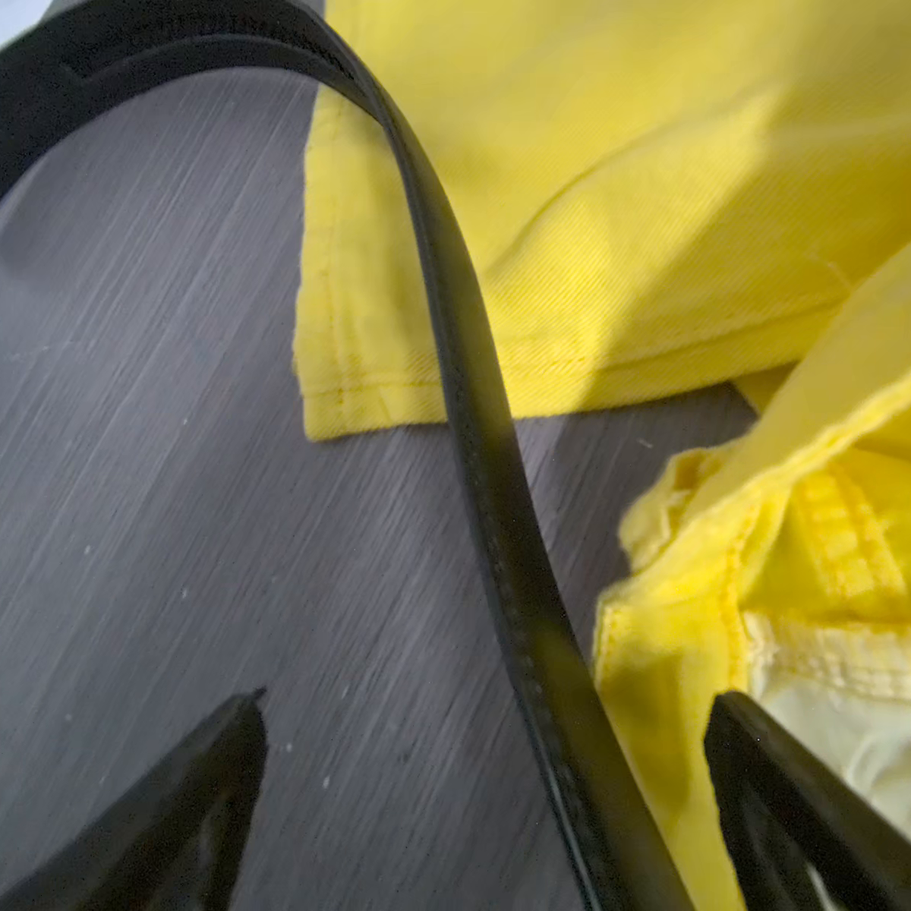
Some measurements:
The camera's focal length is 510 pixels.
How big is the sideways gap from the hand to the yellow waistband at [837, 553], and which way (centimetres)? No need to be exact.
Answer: 7 to the right
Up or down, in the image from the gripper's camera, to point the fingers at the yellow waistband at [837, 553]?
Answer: up
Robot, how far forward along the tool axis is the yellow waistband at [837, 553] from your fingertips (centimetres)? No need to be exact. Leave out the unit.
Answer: 2
